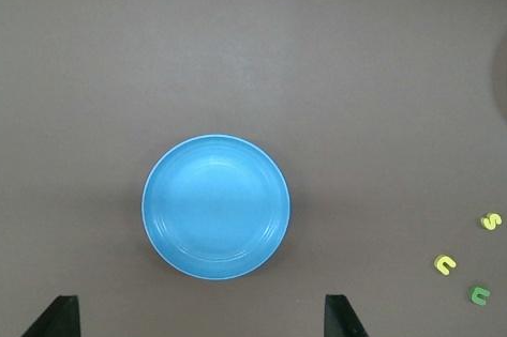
I'm about to grab the blue plate. How wide is it? (in cm) A rough figure will do. -> 20 cm.
How far away from the viewer does the blue plate sit? (in cm) A rough figure will do. -> 57 cm.
